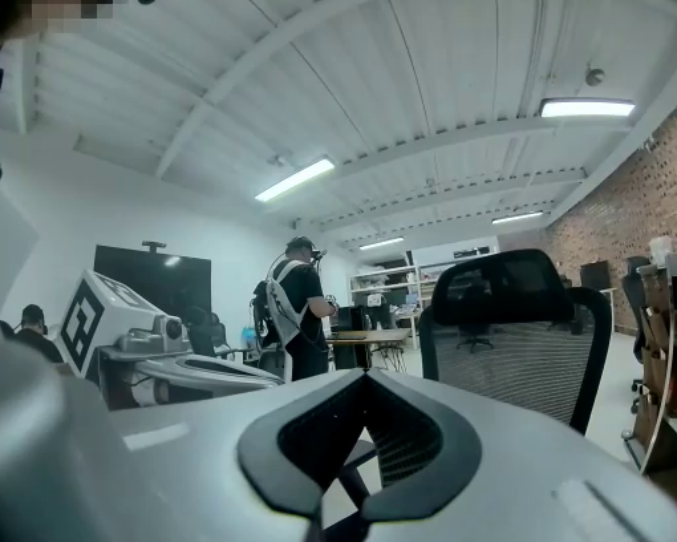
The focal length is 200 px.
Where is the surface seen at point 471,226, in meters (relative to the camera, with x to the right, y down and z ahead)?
(2.875, -1.004, 3.730)

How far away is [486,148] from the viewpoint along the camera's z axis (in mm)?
1979

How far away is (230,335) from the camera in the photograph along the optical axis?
270.9 centimetres

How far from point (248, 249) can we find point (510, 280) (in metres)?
3.45

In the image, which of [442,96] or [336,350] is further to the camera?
[336,350]

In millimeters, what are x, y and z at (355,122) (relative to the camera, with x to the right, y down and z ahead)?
(131, -1565, 1851)

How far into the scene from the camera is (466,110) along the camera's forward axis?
4.941 feet

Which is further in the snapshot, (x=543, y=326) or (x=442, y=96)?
(x=442, y=96)

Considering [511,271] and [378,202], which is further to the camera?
[378,202]

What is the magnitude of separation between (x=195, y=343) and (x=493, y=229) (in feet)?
16.66

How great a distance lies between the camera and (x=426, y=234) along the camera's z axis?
13.860 ft

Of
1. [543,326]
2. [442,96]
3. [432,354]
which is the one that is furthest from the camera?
[442,96]

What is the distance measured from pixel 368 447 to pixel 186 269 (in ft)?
7.83

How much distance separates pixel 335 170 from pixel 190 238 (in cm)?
215.5

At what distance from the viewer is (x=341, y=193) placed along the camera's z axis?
10.760 feet

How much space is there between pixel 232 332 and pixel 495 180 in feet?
16.00

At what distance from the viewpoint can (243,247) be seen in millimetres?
3146

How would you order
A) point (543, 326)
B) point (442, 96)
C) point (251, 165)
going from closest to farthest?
point (543, 326) → point (442, 96) → point (251, 165)

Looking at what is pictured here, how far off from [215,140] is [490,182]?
408.2 cm

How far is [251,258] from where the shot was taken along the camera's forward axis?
10.654 feet

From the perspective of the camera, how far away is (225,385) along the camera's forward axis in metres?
0.11

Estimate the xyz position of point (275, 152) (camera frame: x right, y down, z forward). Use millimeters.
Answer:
(-793, -1429, 2234)

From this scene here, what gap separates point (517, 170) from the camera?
2288 millimetres
